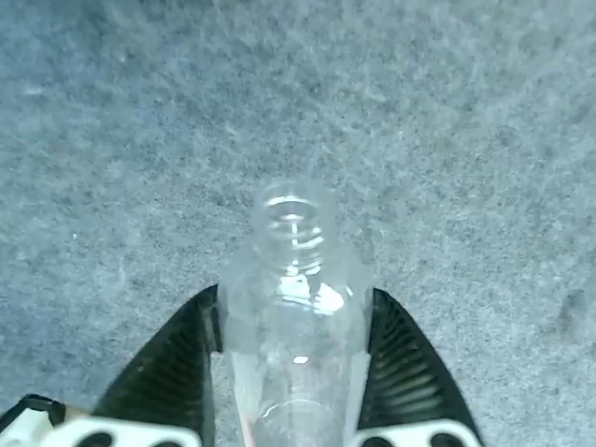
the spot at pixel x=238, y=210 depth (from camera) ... 17.3 cm
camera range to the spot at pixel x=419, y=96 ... 16.5 cm
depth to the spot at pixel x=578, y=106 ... 17.2 cm
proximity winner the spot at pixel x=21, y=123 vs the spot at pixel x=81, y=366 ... the spot at pixel x=21, y=123
